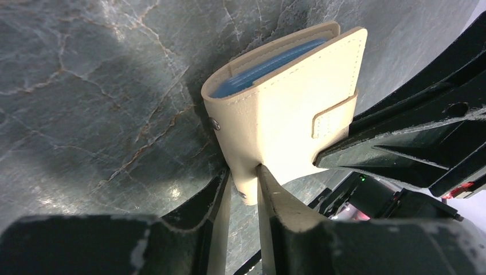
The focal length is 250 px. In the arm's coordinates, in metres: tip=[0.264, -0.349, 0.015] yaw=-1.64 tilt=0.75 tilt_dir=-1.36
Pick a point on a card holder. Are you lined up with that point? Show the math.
Card holder: pixel (279, 95)
Where the gripper would land if lowered vertically: (243, 169)
Offset right in the image ≈ 0.006 m
Offset up in the image ≈ 0.055 m
Image right, in the arm's axes = (cos(yaw), sin(yaw)) = (cos(-1.64), sin(-1.64)) = (-0.069, -0.998)
Image up, in the arm's axes = (-sin(yaw), cos(yaw)) = (0.998, -0.069)
Move = offset right * image right + offset up * image up = 0.006 * (-0.069, -0.998) + 0.055 * (0.998, -0.069) = (0.054, -0.010) m
Target = tip + move = (0.264, -0.349) + (0.054, -0.010) = (0.318, -0.359) m
Length of the move = sqrt(0.054^2 + (-0.010)^2) = 0.055 m
Lined up (within 0.02 m)? 0.055 >= 0.02, so no
